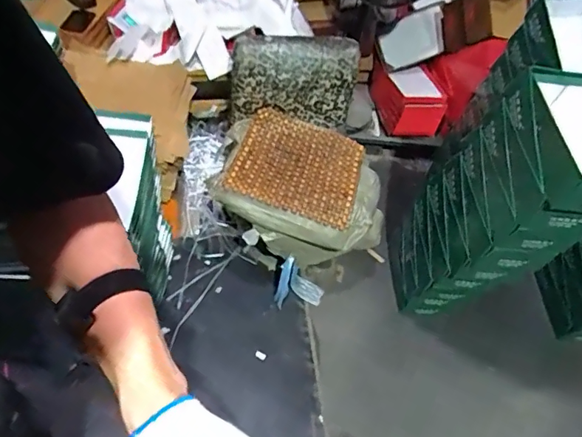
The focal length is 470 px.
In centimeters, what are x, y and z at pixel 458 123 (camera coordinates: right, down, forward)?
(75.4, -42.8, 213.5)

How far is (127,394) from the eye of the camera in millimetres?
365

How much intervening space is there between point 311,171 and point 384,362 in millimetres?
698

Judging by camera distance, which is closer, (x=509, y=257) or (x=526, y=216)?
(x=526, y=216)

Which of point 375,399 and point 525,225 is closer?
point 525,225

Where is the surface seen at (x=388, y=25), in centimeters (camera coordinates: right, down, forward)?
(46.2, -91.8, 225.3)

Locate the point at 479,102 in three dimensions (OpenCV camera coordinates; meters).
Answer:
(0.775, -0.475, 1.947)

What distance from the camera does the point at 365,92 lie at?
2358 mm

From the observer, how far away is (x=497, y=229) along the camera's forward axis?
1201 millimetres

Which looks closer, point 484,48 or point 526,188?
point 526,188

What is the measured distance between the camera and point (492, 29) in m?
1.88

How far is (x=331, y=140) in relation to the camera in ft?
5.58

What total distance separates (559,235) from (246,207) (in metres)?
0.87

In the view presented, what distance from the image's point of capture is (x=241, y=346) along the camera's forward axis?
1639 mm

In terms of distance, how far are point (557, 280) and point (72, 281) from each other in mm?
1797

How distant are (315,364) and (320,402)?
0.12 m

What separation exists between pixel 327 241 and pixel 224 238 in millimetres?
543

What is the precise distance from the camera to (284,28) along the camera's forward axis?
6.074ft

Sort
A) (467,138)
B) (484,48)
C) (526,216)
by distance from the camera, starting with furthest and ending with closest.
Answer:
(484,48), (467,138), (526,216)

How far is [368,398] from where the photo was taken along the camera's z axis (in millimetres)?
1542

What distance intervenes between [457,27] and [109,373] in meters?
2.15

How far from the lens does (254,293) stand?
1.73 m

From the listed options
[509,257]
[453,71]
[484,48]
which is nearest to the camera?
[509,257]
